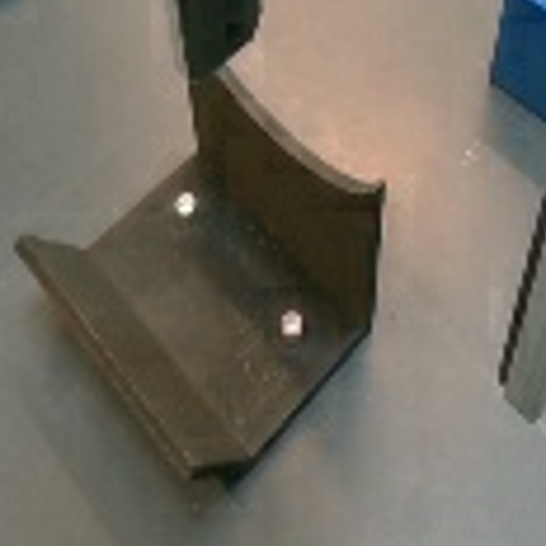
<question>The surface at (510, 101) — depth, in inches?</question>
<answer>16.1 inches</answer>
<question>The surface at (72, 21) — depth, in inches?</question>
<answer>18.0 inches</answer>
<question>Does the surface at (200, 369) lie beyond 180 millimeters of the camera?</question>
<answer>Yes</answer>
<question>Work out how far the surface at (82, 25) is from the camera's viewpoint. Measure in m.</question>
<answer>0.455 meters</answer>
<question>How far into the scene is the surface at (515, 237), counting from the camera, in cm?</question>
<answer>36.4 centimeters</answer>
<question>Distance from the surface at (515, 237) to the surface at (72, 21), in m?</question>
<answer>0.279 meters</answer>
